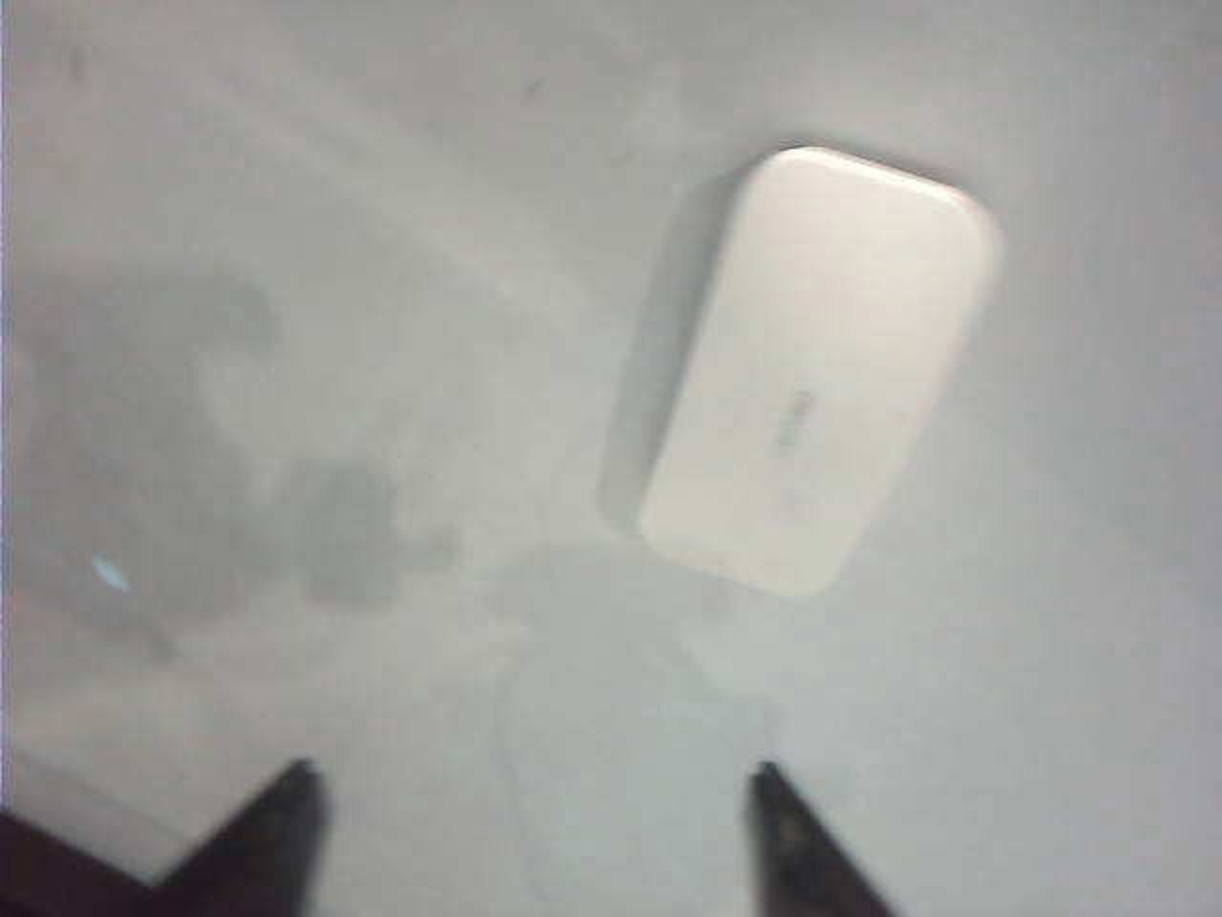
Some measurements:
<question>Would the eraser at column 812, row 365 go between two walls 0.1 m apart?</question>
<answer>Yes</answer>
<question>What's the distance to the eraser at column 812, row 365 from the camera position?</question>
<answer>Relative to the camera, the eraser at column 812, row 365 sits at a depth of 24.7 cm.</answer>
